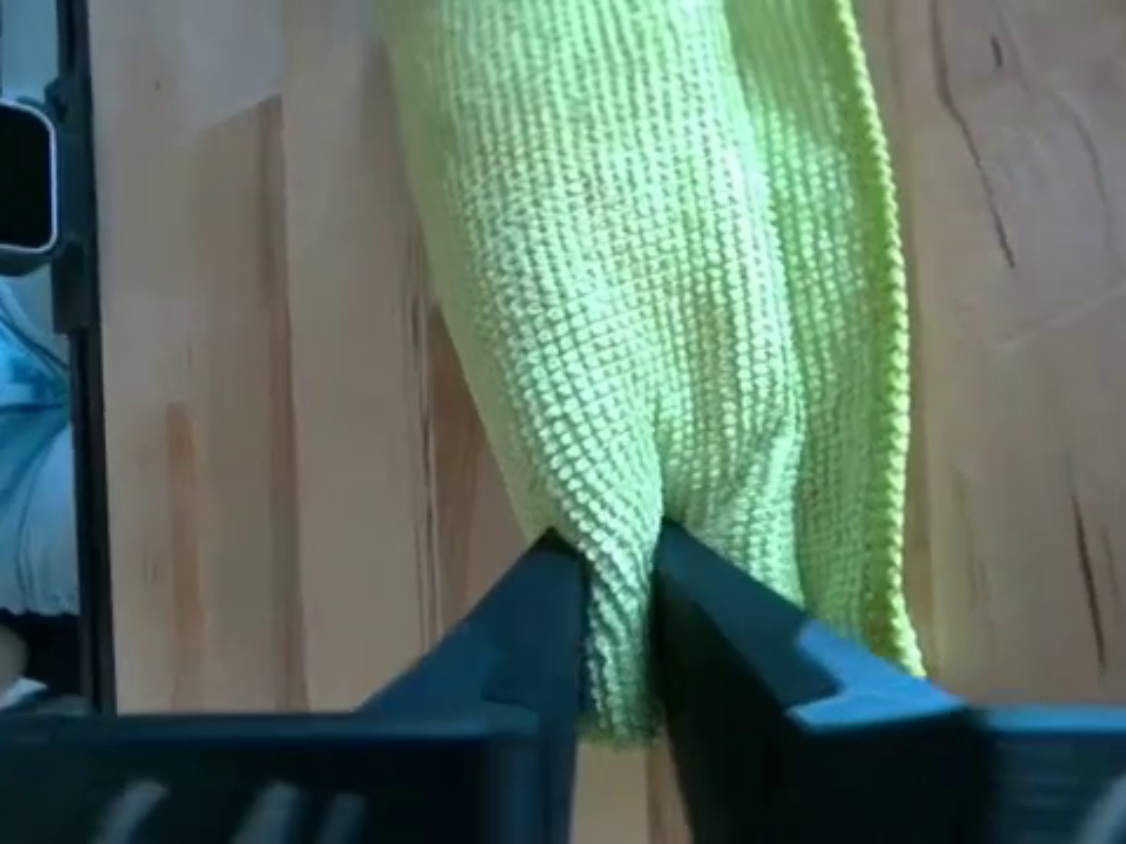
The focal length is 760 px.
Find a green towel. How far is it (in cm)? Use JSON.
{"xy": [648, 167], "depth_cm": 10.5}
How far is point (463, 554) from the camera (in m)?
0.142
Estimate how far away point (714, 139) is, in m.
0.105
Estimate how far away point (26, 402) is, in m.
0.623
